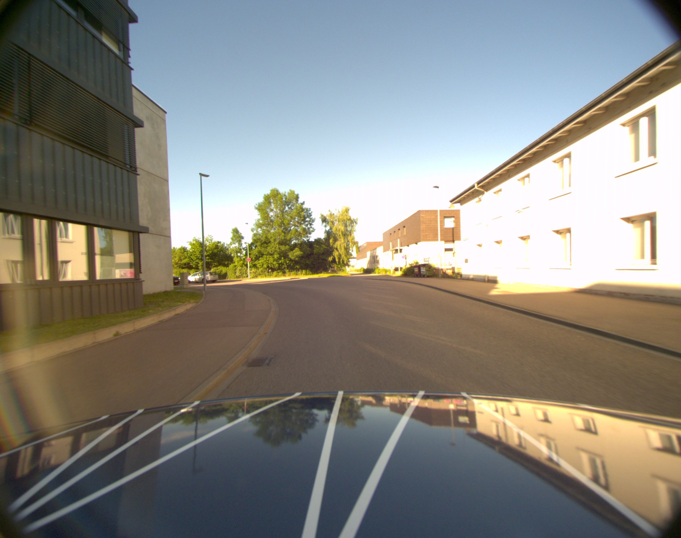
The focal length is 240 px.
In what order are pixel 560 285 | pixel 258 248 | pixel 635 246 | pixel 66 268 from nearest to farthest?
1. pixel 66 268
2. pixel 635 246
3. pixel 560 285
4. pixel 258 248

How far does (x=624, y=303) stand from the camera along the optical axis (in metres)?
7.61

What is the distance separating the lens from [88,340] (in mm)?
4879

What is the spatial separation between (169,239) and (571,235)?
823 inches

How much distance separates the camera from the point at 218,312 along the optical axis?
356 inches

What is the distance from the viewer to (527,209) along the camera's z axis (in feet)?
38.7

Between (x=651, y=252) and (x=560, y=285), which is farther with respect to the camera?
(x=560, y=285)

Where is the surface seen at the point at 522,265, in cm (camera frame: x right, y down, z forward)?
(953, -30, 1262)

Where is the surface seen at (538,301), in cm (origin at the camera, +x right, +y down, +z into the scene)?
(721, 109, 877)

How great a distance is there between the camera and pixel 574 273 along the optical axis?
936 centimetres

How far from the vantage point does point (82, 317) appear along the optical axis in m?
6.27

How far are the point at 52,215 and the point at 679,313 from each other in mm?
15972

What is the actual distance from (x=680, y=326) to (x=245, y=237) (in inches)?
1562

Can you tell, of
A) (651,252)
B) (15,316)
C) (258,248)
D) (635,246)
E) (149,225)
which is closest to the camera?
(15,316)

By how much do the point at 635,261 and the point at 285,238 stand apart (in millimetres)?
33038

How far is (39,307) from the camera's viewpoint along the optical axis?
214 inches

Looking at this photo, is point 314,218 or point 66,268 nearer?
point 66,268

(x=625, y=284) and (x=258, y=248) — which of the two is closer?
(x=625, y=284)

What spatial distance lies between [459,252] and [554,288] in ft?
58.6

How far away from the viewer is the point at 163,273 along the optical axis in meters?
14.4

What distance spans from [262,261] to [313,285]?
1943cm

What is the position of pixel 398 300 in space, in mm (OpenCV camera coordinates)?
(2693, 1367, 11457)

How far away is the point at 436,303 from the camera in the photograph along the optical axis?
1006cm
